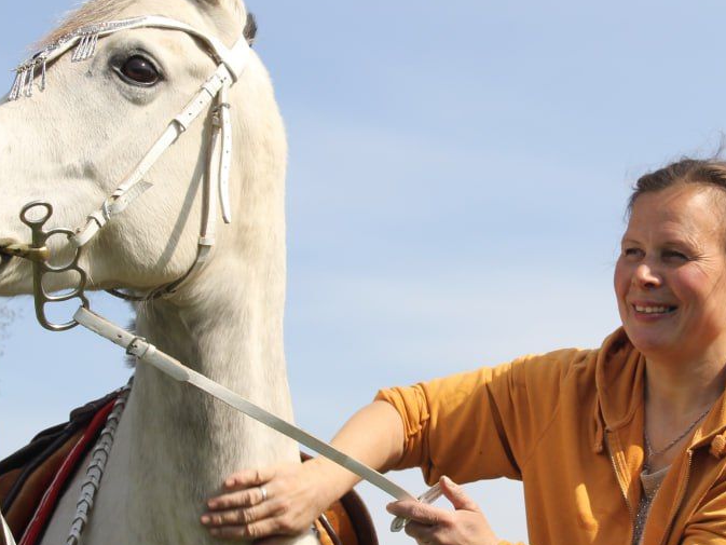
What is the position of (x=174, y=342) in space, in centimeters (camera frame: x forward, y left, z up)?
(288, 45, -17)

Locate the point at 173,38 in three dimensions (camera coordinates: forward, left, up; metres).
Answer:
(2.93, 0.46, 0.56)

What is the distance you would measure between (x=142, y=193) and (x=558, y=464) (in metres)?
1.28

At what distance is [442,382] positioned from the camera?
136 inches

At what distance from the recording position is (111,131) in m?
2.74

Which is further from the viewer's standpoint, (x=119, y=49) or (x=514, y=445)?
(x=514, y=445)

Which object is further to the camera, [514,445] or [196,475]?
[514,445]

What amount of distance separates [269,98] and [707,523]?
1.51 meters

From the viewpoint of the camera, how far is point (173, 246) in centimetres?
274

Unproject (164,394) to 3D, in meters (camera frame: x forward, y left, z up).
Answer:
(2.83, 0.46, -0.28)

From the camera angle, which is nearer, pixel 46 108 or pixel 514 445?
pixel 46 108

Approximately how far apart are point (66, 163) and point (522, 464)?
1.48 meters

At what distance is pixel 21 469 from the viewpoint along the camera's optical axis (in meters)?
3.87

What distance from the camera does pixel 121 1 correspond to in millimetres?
2985

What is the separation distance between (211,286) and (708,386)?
1294mm

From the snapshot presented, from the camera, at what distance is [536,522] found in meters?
3.20

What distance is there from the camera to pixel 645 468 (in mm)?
3042

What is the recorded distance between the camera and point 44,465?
11.5 feet

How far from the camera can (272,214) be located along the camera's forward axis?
9.86ft

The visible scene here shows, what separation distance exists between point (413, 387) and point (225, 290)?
31.4 inches

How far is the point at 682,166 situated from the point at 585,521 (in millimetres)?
995
